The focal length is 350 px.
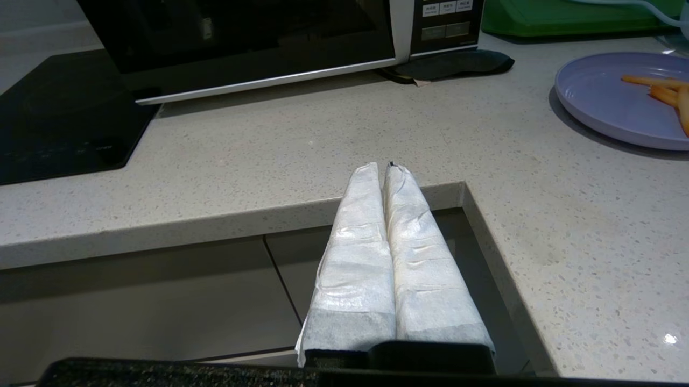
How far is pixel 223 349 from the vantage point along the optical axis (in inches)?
22.28

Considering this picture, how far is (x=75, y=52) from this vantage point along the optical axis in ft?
2.414

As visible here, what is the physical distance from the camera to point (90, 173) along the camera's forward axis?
0.438 metres

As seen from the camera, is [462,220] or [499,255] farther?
[462,220]

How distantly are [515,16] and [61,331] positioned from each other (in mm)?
852

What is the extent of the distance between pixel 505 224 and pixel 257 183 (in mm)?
250

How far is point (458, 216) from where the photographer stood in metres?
0.356

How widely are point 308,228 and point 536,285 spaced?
224 mm

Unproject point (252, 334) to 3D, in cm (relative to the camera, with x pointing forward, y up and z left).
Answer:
(53.8, -21.8, 14.6)

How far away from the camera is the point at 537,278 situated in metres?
0.261

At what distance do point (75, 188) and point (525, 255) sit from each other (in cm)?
50.0

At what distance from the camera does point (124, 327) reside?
0.500 metres

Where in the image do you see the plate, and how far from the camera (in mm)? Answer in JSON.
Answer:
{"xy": [619, 101], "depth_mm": 403}

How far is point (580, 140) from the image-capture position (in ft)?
1.191

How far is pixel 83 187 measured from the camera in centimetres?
42.0

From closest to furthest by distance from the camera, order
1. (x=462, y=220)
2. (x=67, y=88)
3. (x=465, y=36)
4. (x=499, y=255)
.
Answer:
(x=499, y=255) → (x=462, y=220) → (x=465, y=36) → (x=67, y=88)

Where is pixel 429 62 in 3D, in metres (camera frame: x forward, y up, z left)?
(0.481, 0.184, -0.115)

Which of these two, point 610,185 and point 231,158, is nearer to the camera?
point 610,185
